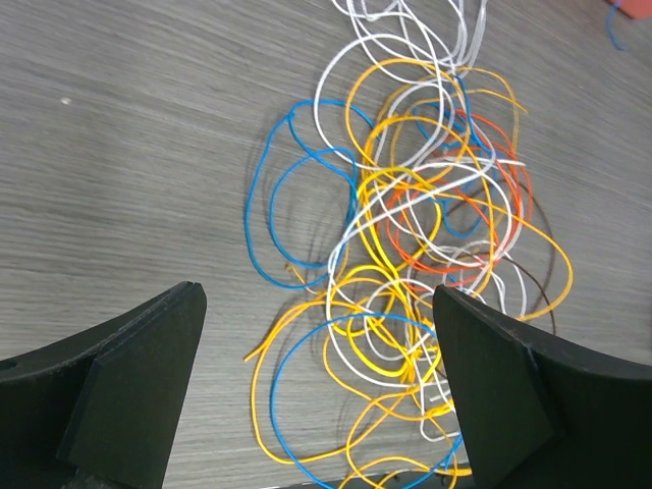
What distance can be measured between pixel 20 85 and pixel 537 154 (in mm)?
388

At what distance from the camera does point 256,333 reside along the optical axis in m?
0.26

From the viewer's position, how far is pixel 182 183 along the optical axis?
0.23m

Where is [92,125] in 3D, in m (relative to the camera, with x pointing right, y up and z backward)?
(-0.122, 0.063, -0.206)

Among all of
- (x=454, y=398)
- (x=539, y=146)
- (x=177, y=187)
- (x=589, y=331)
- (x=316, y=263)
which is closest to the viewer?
(x=454, y=398)

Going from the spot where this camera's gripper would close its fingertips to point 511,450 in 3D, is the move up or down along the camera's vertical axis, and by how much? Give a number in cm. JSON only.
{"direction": "down", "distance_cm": 2.8}

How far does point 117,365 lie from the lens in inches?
3.43

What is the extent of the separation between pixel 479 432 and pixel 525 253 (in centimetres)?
30.5

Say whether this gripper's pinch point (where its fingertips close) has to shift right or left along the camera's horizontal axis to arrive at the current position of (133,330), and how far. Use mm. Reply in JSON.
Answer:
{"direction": "left", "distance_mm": 43}

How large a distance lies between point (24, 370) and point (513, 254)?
37.2 centimetres

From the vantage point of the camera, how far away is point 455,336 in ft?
0.41

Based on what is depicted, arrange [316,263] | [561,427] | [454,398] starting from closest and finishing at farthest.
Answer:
[561,427], [454,398], [316,263]

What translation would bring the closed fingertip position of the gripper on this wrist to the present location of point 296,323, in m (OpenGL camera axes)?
(-0.017, -0.033, -0.119)

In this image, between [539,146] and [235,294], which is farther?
[539,146]

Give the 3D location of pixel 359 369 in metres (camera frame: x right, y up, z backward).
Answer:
(0.024, -0.090, -0.292)

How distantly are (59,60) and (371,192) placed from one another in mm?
193

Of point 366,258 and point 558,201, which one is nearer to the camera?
point 366,258

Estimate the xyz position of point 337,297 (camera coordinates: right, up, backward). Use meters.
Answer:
(0.008, -0.036, -0.280)

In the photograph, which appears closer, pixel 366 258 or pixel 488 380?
pixel 488 380

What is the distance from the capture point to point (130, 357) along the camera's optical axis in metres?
0.09

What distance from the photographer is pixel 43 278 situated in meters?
0.20

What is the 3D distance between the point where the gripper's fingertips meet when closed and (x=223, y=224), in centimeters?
11.3

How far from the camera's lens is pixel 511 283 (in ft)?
1.20

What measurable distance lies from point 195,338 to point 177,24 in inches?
7.09

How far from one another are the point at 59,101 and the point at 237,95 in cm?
9.2

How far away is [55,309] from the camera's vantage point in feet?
0.67

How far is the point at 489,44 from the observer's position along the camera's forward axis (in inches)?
13.10
